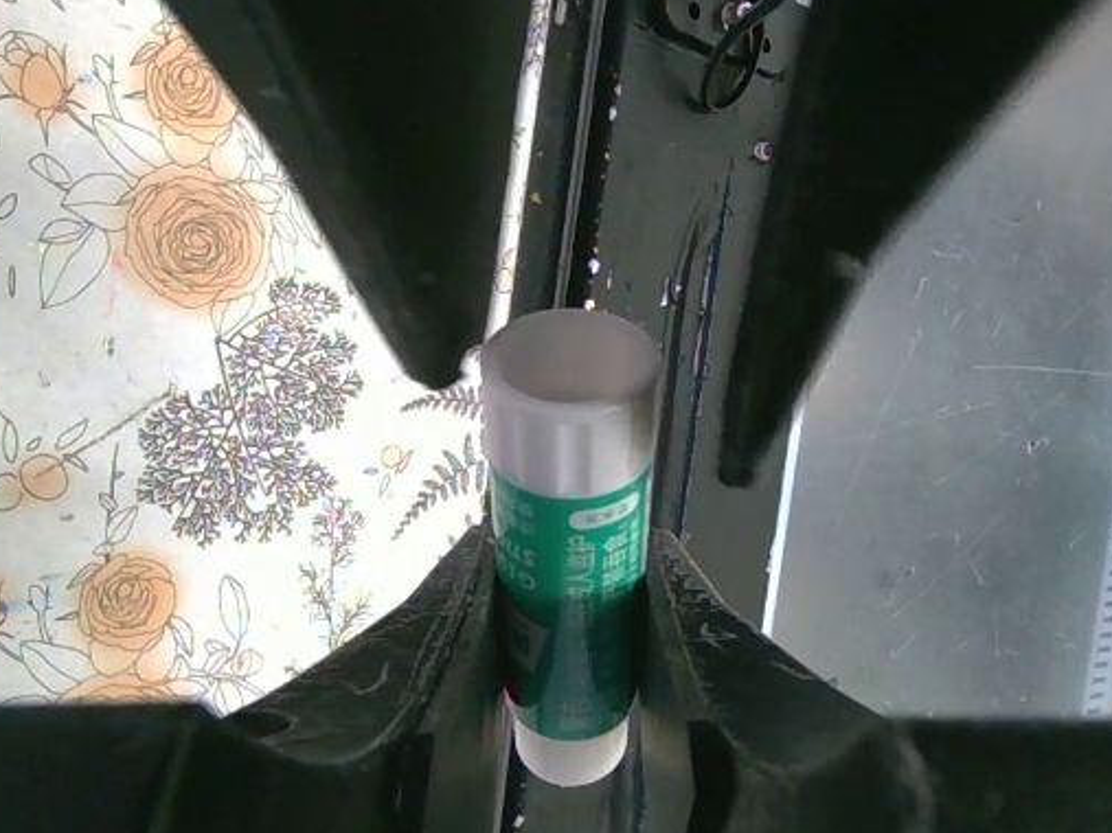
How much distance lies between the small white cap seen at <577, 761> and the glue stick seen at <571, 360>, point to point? ~6.7 cm
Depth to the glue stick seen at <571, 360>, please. ~10.3 cm
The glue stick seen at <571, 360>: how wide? ~1.8 cm
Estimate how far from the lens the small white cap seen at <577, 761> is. ~13.9 cm
